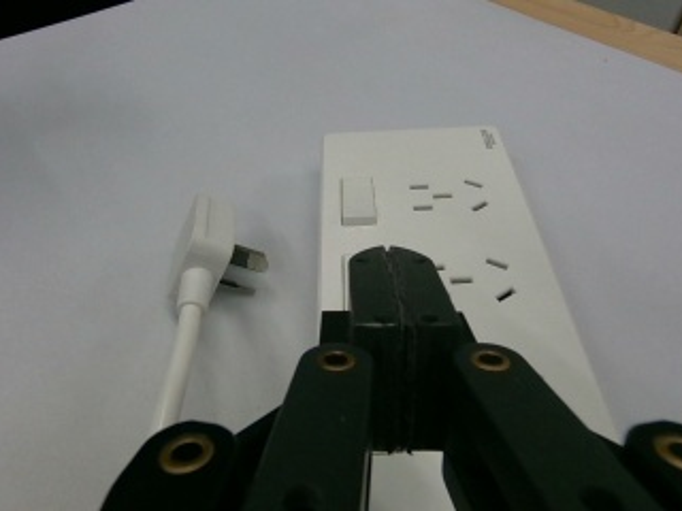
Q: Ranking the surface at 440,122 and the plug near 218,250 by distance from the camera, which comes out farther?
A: the surface at 440,122
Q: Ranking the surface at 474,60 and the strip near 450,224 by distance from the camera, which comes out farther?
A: the surface at 474,60
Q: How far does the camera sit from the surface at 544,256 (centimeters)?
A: 16.9 centimeters
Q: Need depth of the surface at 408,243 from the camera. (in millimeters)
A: 176 millimeters
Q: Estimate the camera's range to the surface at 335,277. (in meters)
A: 0.169 meters
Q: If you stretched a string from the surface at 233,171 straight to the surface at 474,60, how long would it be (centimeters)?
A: 18.1 centimeters
